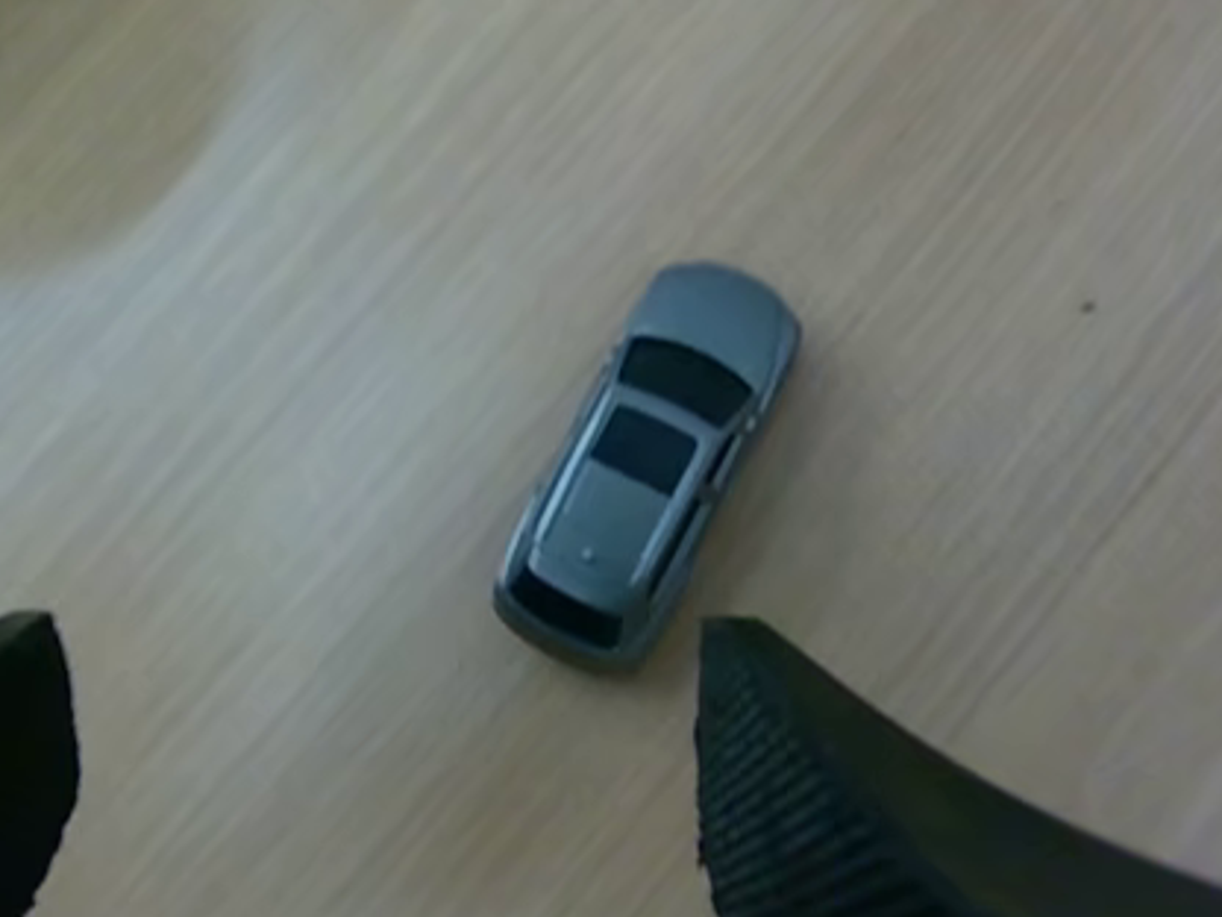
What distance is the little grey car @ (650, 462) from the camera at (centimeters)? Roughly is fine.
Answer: About 17 cm
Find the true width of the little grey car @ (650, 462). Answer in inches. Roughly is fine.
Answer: About 1 in
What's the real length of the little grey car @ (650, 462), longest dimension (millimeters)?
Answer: About 67 mm
